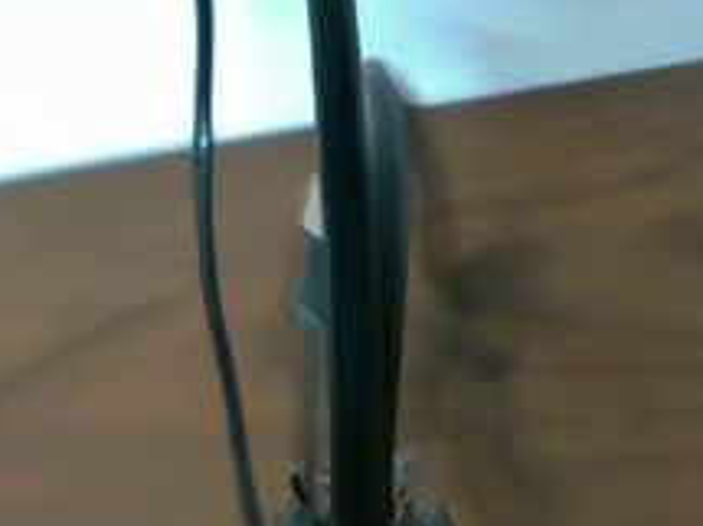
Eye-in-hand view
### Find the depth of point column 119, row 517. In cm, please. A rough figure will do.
roughly 41 centimeters

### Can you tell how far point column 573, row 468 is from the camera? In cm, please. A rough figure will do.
roughly 40 centimeters

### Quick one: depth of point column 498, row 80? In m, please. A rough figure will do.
roughly 0.44 meters

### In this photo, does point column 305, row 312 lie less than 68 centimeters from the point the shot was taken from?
yep

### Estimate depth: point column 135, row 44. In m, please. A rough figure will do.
roughly 0.39 meters

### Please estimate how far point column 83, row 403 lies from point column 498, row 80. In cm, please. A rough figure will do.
roughly 22 centimeters

